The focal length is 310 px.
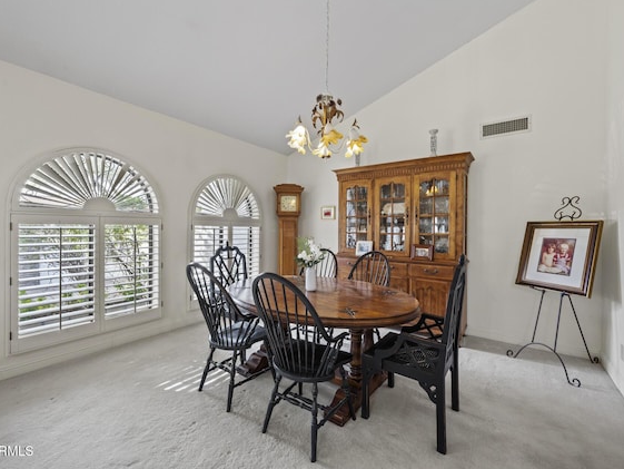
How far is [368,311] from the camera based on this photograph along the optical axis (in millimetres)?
2016

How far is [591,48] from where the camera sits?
313cm

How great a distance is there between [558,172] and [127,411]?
4522 mm

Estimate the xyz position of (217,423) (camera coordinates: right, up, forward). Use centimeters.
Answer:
(-63, -127, 206)

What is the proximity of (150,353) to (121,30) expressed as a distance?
9.72 feet

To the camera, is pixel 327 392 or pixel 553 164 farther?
pixel 553 164

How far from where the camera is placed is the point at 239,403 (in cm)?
229

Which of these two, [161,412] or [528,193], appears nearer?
[161,412]

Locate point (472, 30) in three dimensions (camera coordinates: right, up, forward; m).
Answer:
(1.86, 2.36, 3.58)

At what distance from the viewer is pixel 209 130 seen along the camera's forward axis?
418 centimetres

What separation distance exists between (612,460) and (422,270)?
214 cm

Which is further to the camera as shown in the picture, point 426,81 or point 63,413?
point 426,81

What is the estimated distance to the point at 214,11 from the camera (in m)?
2.59

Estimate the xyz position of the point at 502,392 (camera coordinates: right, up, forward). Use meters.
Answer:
(1.52, -1.27, 2.47)

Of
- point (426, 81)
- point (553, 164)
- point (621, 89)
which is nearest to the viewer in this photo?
point (621, 89)

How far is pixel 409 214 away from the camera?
3.83 metres

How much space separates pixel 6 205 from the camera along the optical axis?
8.44 feet

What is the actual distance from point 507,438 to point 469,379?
2.53 feet

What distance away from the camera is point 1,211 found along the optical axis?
2.56m

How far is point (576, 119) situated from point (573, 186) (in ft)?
2.26

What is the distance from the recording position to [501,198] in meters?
3.60

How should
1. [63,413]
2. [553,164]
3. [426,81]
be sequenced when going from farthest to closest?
[426,81] → [553,164] → [63,413]

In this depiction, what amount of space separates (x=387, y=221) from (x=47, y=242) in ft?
12.0
